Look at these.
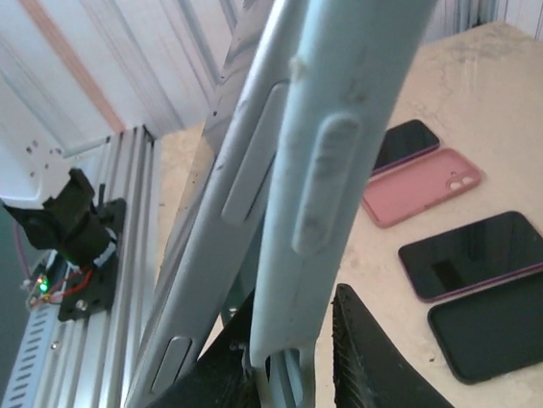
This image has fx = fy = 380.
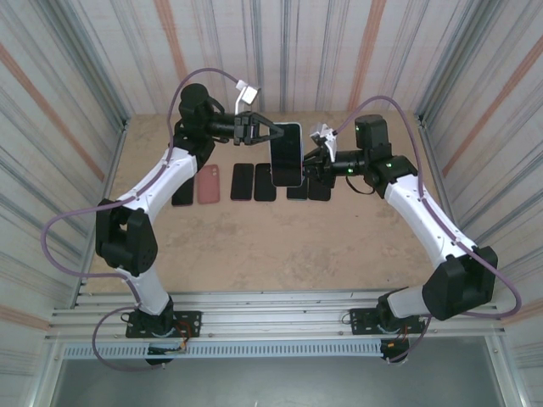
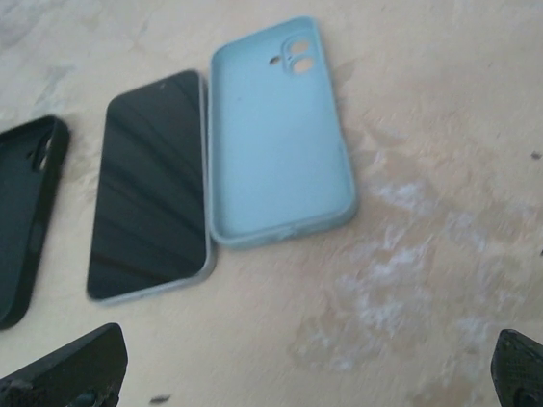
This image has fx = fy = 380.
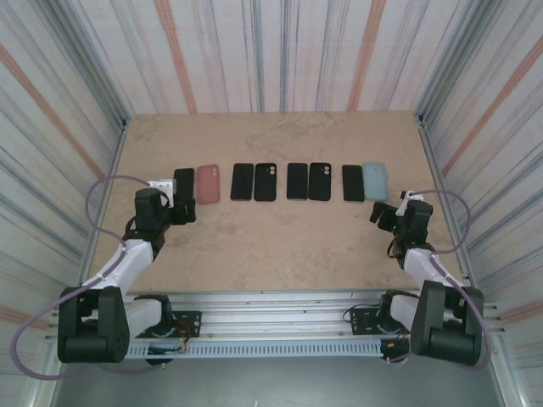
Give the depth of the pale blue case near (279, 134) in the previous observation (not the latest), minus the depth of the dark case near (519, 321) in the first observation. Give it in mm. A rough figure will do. -138
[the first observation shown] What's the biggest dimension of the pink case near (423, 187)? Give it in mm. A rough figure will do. 152
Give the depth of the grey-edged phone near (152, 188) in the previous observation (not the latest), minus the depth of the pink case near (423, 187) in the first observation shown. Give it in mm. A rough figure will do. -275
